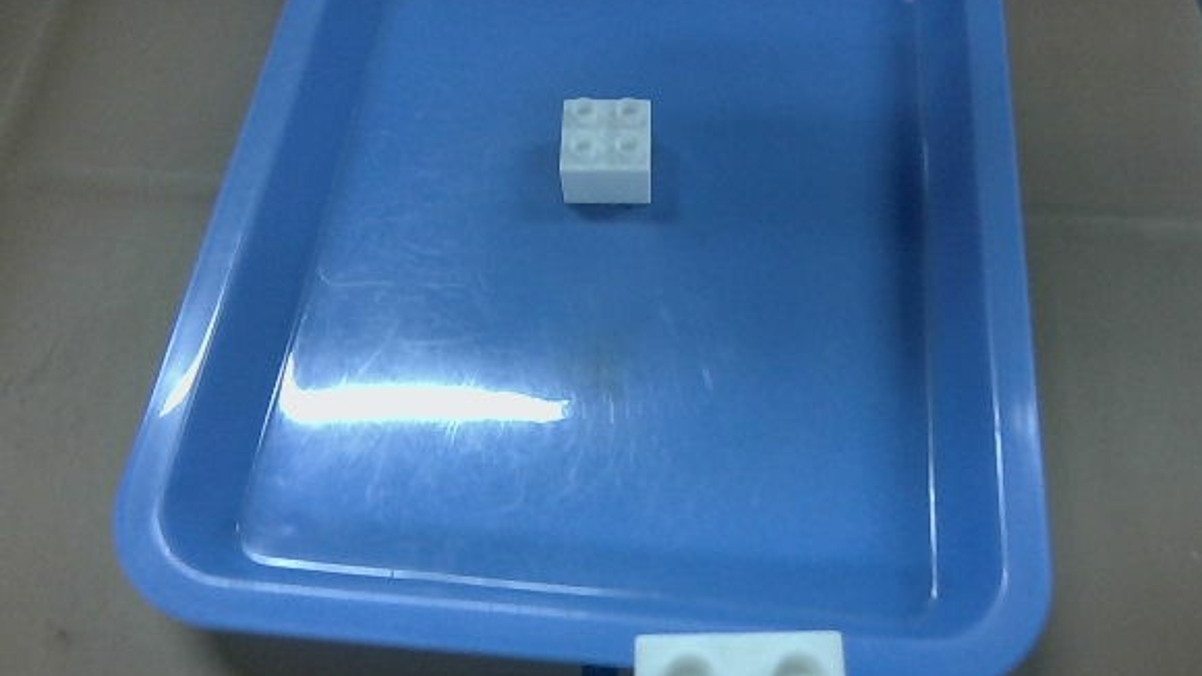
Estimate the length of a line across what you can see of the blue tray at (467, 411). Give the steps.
Real size ≈ 26.4 cm
Edge pixels: (187, 298), (1026, 298)
Apparent size = 1026 - 187 = 839 px
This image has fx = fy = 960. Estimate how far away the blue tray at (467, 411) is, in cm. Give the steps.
Distance from the camera = focal length * real size / apparent size = 960 * 26.4 / 839 = 30.2 cm
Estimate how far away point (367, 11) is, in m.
0.387
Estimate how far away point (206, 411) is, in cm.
29.3
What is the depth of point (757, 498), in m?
0.306
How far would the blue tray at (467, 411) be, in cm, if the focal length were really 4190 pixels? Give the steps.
Distance from the camera = focal length * real size / apparent size = 4190 * 26.4 / 839 = 131.8 cm
